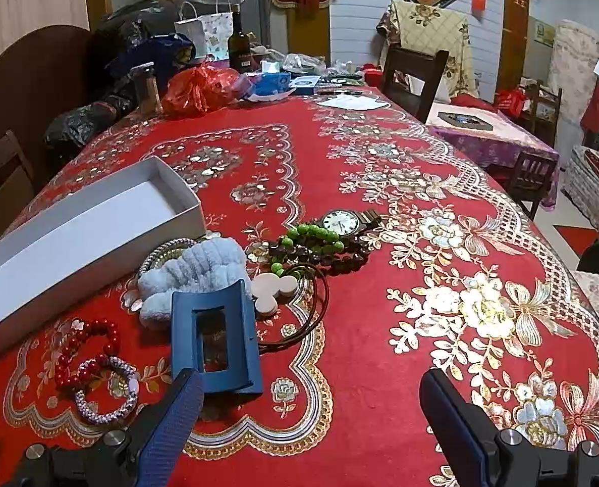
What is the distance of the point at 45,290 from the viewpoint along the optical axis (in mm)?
208

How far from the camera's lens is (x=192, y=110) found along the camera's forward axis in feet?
2.389

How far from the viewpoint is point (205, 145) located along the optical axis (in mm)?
528

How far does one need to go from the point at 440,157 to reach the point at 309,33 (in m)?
2.592

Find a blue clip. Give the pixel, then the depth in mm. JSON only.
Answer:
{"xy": [215, 343], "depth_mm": 197}

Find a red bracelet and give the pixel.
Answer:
(87, 348)

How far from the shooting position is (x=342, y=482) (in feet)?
0.412

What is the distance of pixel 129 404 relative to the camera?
156 millimetres

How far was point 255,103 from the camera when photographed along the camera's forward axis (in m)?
0.779

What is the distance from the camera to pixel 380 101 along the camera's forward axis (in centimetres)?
76.0

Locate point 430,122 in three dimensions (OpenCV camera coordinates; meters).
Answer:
(0.786, -0.773, 1.701)

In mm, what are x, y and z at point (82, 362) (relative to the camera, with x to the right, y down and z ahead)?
(-172, 85, 187)

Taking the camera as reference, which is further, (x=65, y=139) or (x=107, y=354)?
(x=65, y=139)

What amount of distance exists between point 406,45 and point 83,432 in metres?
3.119

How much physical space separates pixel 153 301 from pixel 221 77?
763mm

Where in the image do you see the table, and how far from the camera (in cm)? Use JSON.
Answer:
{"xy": [355, 437], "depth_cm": 14.6}

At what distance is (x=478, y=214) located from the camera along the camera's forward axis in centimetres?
31.7

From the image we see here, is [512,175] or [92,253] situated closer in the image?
[92,253]

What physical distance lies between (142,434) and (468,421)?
9.3cm

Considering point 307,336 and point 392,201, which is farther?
point 392,201
